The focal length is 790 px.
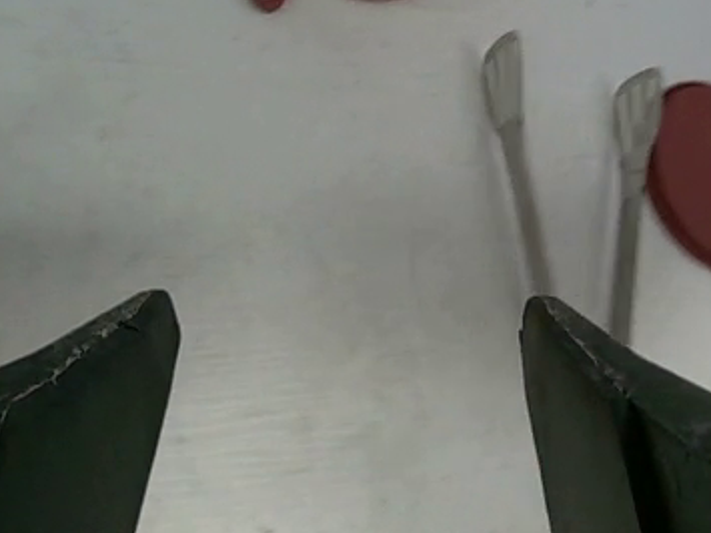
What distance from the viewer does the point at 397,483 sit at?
40.1 cm

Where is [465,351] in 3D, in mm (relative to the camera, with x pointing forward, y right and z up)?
(434, 61, -46)

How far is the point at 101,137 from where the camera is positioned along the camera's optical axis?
38.3 cm

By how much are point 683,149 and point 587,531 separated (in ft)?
1.551

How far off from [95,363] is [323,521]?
291 millimetres

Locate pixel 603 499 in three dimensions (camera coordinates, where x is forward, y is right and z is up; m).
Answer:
(0.097, 0.030, -0.028)

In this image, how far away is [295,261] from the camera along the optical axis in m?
0.408

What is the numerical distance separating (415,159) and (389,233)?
0.163 ft

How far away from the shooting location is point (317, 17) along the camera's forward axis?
448 mm

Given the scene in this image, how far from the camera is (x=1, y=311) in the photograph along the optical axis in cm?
34.9

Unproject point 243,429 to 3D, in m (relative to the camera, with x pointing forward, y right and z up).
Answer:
(0.378, -0.053, -0.077)

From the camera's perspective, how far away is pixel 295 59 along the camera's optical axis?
1.430ft

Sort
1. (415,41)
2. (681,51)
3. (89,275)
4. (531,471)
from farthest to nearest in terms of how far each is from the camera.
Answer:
(681,51) → (415,41) → (531,471) → (89,275)

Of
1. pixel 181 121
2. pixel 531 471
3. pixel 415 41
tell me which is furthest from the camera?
pixel 415 41

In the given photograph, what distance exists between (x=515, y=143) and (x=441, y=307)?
121 millimetres

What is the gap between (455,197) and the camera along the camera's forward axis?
0.455 m

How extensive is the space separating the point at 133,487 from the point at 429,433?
0.297 m

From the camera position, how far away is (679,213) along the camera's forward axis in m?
0.506

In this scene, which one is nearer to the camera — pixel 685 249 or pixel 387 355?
pixel 387 355

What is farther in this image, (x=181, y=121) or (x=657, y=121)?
(x=657, y=121)

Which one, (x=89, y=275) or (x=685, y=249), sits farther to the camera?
(x=685, y=249)

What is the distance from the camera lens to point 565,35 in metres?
0.520

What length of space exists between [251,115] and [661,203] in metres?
0.274
